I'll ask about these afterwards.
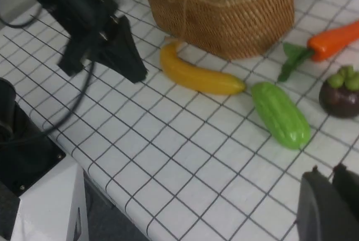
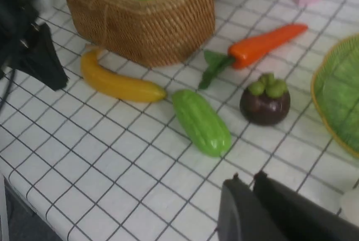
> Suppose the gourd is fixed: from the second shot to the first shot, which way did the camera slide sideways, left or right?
left
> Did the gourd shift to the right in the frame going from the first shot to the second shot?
no
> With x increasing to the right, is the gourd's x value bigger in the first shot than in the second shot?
yes
